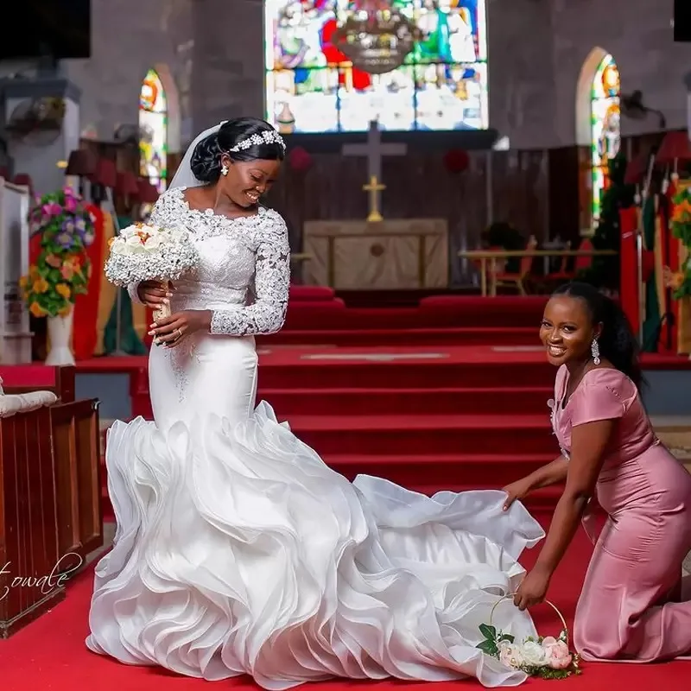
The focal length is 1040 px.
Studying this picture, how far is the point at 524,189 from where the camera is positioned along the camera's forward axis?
51.9ft

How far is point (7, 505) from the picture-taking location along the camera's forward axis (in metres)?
3.59

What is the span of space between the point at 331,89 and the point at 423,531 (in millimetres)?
13637

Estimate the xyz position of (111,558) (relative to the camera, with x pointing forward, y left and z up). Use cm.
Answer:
(329, 74, -67)

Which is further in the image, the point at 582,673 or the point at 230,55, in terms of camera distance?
the point at 230,55

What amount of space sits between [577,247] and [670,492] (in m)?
12.4

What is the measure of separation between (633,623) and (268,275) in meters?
1.54

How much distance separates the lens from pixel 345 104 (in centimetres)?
1638

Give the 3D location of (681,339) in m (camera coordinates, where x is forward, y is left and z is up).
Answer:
(8.29, -2.67, 0.04)

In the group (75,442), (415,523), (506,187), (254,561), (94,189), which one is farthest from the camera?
(506,187)

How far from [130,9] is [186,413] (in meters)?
12.9

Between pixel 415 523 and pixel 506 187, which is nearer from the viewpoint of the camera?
pixel 415 523

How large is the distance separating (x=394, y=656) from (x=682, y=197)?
576 centimetres

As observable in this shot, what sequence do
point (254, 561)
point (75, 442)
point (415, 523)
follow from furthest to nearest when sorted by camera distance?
point (75, 442), point (415, 523), point (254, 561)

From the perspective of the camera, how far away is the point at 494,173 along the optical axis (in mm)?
15844

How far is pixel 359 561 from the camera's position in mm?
3195

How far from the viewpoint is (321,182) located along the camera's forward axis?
1602 centimetres

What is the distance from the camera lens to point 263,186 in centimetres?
327

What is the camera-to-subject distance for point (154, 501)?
321 cm

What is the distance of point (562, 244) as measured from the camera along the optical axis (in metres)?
15.3

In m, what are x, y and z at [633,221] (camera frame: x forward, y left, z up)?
(10.09, -2.79, 1.20)

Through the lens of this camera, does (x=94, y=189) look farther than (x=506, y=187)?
No

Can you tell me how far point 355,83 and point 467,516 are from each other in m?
13.5
